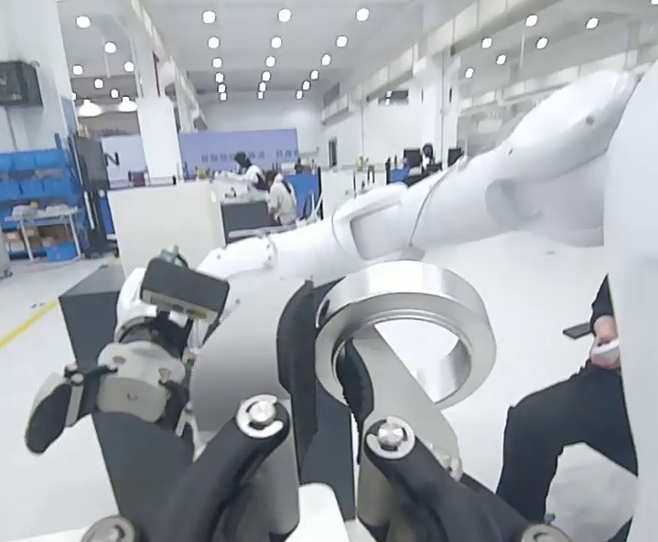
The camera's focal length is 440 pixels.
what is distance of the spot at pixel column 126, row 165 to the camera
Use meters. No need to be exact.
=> 7.3 m.
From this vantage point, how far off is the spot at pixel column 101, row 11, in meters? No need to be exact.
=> 7.1 m.
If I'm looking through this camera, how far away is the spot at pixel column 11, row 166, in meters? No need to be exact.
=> 5.4 m.
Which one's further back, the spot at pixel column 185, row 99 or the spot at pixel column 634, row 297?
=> The spot at pixel column 185, row 99.
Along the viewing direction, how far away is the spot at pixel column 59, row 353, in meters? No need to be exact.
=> 3.1 m.
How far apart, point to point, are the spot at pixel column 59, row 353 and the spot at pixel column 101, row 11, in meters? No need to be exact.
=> 6.3 m.
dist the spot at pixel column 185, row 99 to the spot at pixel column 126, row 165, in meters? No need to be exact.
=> 1.5 m.
